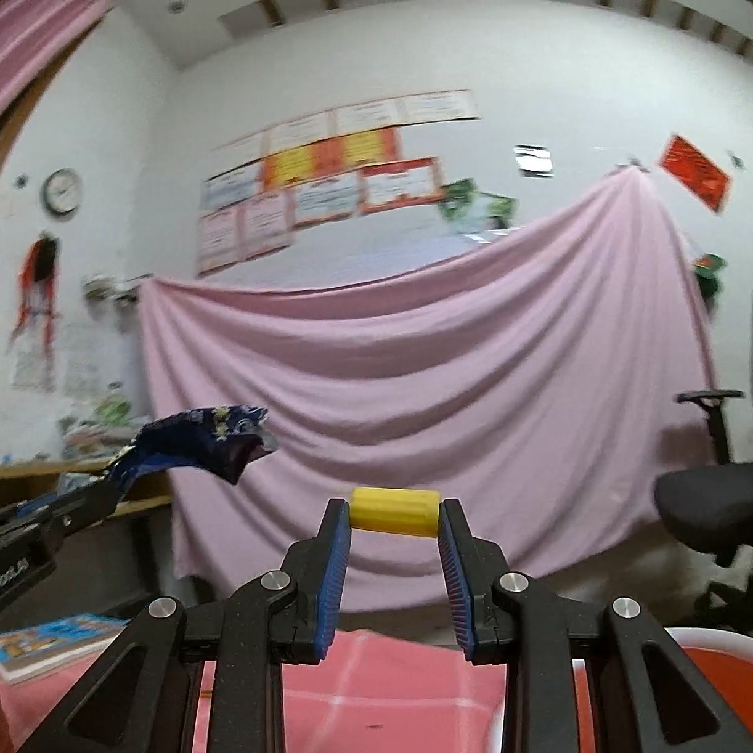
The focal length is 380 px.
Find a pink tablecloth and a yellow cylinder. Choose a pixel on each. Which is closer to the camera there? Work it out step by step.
Pink tablecloth: at (386, 709), depth ~ 23.2 cm
Yellow cylinder: at (395, 513), depth ~ 11.9 cm
Depths: 11.9 < 23.2
Answer: yellow cylinder
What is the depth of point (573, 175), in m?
1.029
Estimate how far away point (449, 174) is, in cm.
110.1
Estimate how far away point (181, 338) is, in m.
1.133
